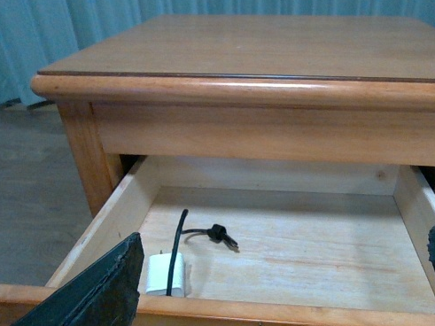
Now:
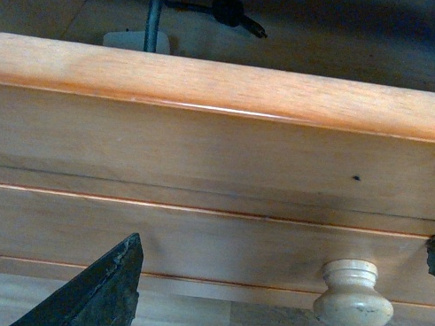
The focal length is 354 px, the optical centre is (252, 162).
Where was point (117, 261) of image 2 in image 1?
on the gripper
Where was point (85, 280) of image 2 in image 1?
on the gripper
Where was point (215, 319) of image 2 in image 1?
out of view
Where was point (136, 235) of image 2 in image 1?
on the gripper
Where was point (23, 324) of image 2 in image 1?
on the gripper
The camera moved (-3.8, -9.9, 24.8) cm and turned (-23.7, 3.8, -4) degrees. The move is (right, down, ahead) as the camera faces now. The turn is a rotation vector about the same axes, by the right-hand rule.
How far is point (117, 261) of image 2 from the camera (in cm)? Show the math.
Match in image 1: it moves with the camera, so can't triangulate
Depth ≈ 8.3 cm
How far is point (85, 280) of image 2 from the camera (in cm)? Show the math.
Match in image 1: it moves with the camera, so can't triangulate
Depth ≈ 7.7 cm
